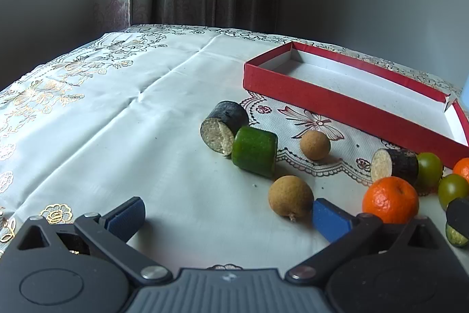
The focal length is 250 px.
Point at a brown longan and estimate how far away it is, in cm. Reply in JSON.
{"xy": [291, 195], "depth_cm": 15.2}
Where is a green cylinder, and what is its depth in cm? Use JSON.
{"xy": [254, 151], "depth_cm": 17.9}
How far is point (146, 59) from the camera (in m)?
0.402
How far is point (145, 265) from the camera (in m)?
0.065
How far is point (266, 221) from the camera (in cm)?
15.8
